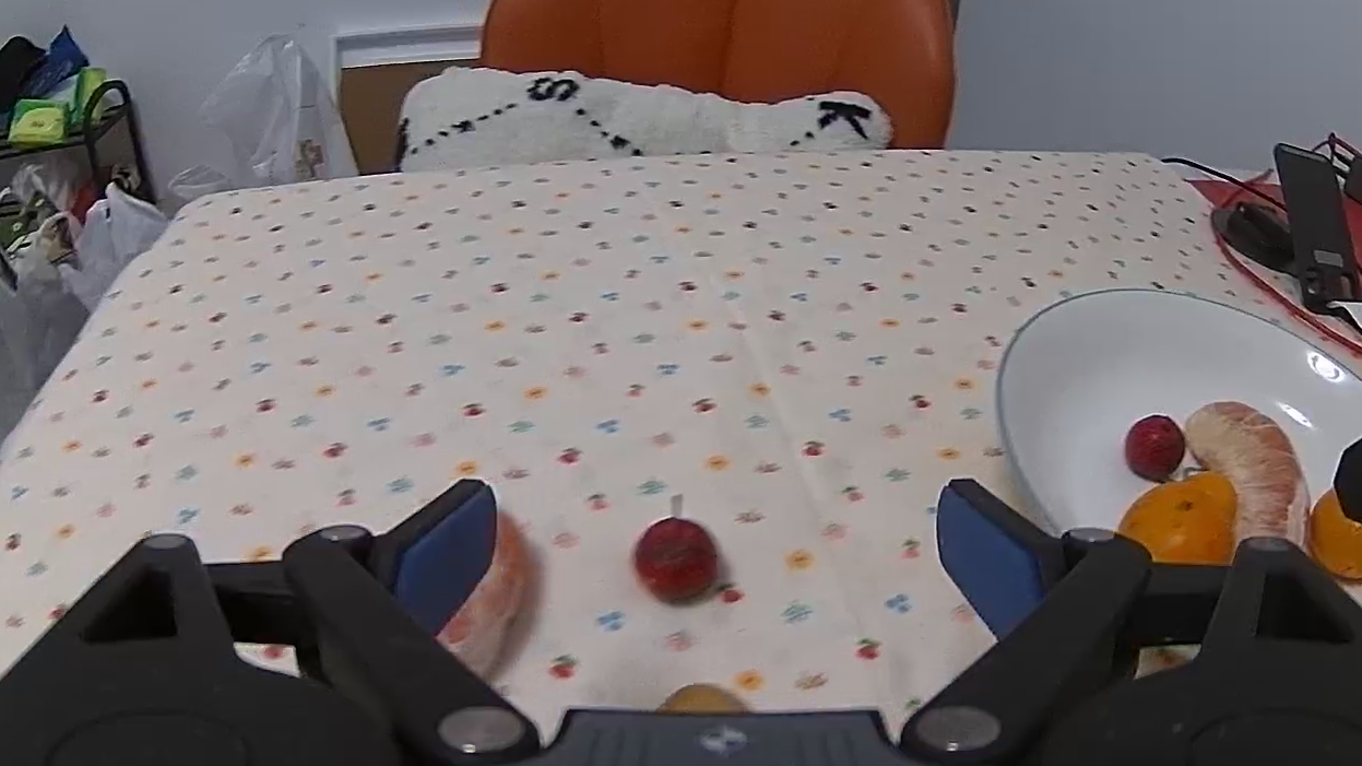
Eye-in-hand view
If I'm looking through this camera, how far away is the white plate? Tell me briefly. Approximately 317 millimetres.
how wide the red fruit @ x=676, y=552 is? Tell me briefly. Best guess: 24 millimetres.
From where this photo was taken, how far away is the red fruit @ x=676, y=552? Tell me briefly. 231 millimetres.
